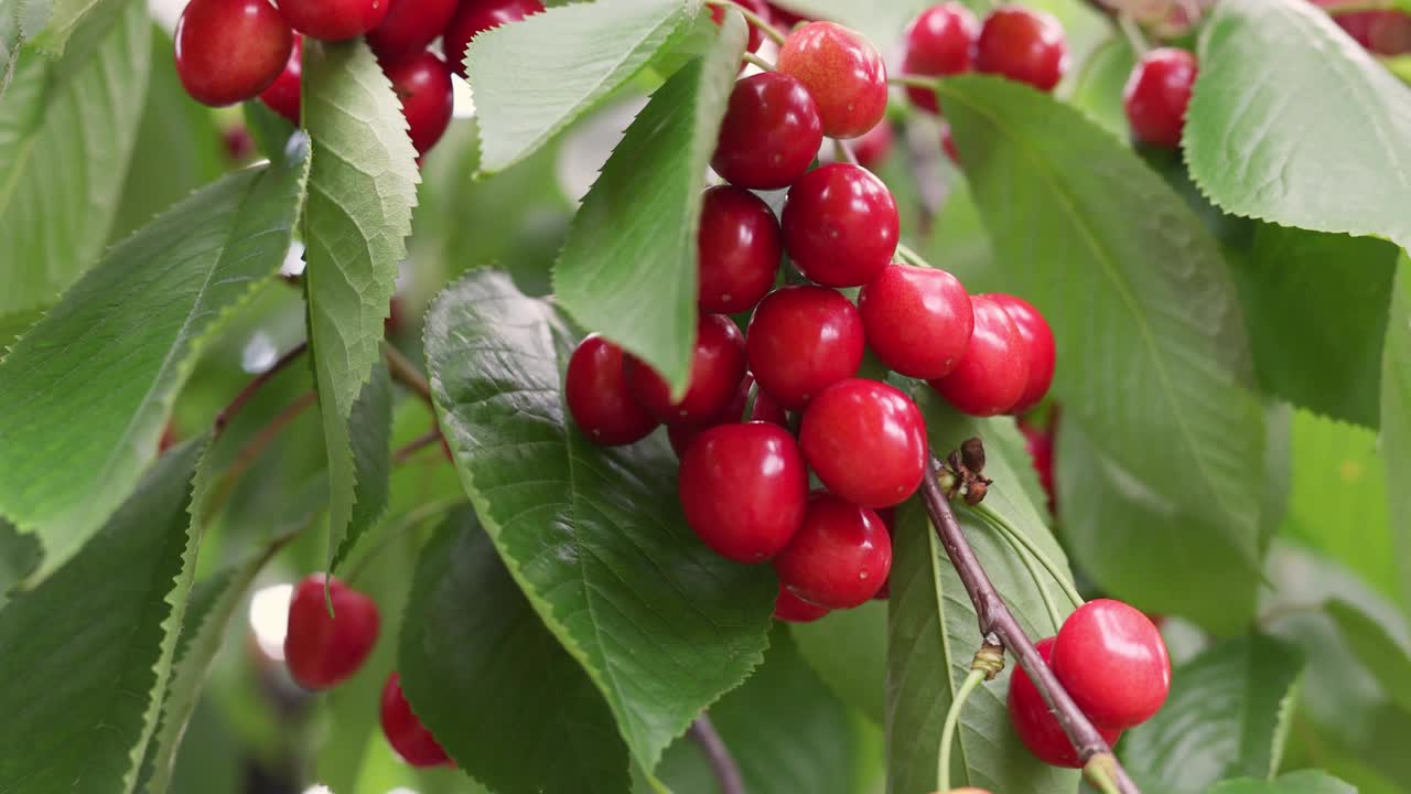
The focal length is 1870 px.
1. To pick up the red cherry @ (744, 489), how wide is it across (millimeters)?
around 22 mm
2. How far from the camera would you say the red cherry @ (744, 489) is (millimeters)?
around 294 mm
